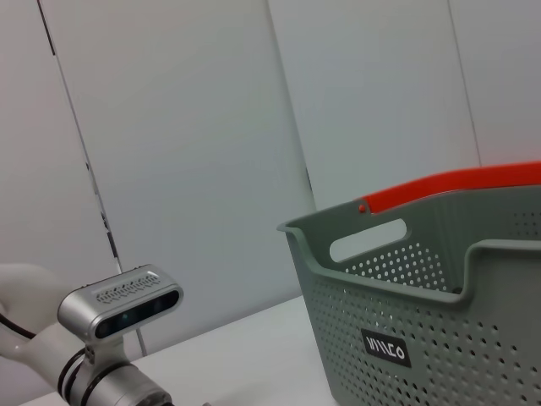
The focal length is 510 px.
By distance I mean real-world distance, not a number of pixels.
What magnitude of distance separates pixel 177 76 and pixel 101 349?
1.824 feet

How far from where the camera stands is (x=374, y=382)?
0.435 meters

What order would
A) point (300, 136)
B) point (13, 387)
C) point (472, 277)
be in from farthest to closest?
point (300, 136) > point (13, 387) > point (472, 277)

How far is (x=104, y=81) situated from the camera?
842mm

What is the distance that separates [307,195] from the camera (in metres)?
0.969

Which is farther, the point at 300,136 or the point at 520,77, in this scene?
the point at 300,136

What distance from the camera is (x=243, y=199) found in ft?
3.039

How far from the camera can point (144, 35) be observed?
861 mm

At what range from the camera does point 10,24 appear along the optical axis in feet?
2.609

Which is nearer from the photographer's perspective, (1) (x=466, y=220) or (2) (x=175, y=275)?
(1) (x=466, y=220)

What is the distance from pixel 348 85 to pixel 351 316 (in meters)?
0.490

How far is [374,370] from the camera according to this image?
42.9cm

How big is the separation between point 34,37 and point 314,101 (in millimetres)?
461

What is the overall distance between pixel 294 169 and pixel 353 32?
0.272 m

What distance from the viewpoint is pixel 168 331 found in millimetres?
890

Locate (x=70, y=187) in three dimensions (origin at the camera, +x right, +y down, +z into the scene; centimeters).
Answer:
(-33.0, -2.8, 83.0)

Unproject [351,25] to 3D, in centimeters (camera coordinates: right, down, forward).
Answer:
(11.6, -27.6, 79.4)

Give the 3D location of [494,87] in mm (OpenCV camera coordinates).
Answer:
(261, -140, 617)

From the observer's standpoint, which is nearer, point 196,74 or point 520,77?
point 520,77

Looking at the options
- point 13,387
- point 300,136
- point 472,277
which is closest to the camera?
point 472,277

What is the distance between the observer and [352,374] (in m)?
0.475

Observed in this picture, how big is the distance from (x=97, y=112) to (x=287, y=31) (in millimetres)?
357

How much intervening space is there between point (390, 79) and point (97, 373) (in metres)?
0.555
